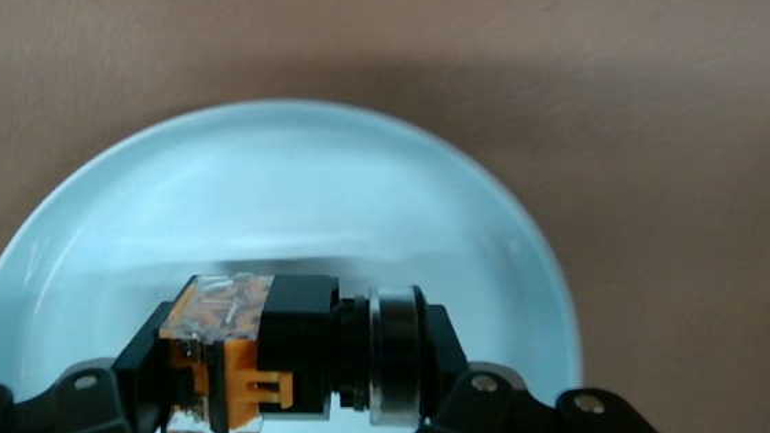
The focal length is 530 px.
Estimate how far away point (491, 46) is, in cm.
17.4
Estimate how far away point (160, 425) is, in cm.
13.2
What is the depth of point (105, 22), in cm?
16.2
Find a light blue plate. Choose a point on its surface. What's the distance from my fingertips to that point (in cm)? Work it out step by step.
Where the fingertips would meet: at (300, 344), depth ≈ 16.4 cm
Light blue plate: at (267, 186), depth ≈ 16.4 cm
Ahead = object depth − fingertip depth = 16.4 − 16.4 = 0.0 cm
Right of the fingertips ≈ -1.0 cm
Down from the fingertips ≈ -4.9 cm
Straight-line distance = √(ahead² + right² + down²) = √(0.0² + (-1.0)² + (-4.9)²) = 5.0 cm
